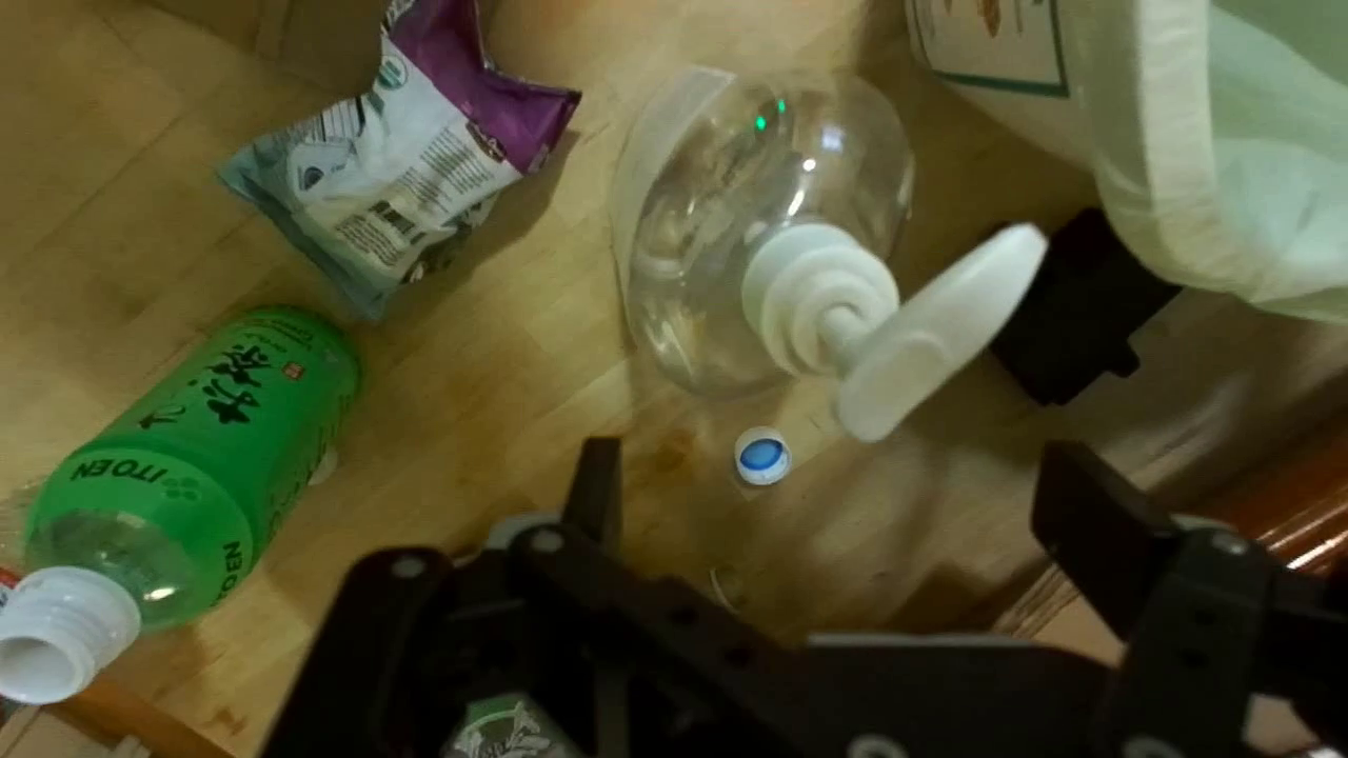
With the gripper opened to 0.08 meters, will the small white-and-blue cap fit between the fingers?
=> yep
Give the 3D distance separating the crumpled purple-and-white packet near (411,157) and the lined bin near (1173,137).
=> 0.245 meters
Is the lined bin nearer the camera than the small white-and-blue cap, or is it the reverse?
=> the lined bin
Can you tell how far the crumpled purple-and-white packet is from the camera?
=> 0.292 meters
